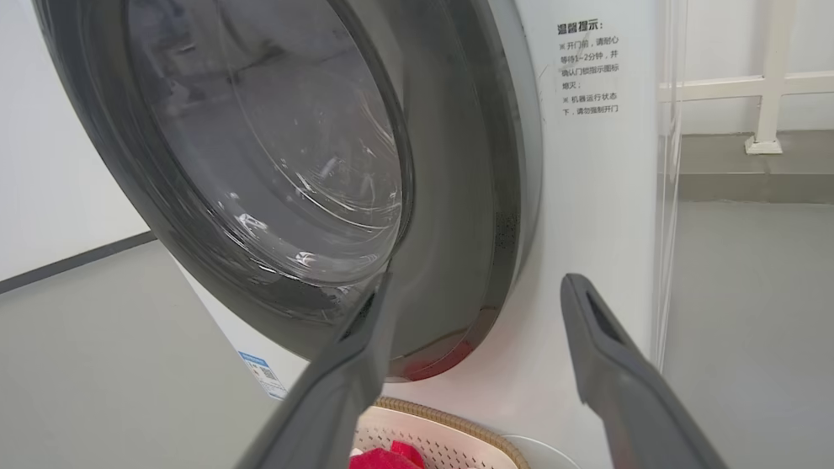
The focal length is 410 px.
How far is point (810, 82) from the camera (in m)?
0.86
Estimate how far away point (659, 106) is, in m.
0.21
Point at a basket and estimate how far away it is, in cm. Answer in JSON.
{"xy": [457, 445], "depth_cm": 44.8}
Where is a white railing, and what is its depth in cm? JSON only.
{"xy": [779, 82], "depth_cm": 87.9}
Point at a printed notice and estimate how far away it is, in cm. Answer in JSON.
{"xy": [588, 45], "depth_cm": 20.8}
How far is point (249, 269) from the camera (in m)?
0.44
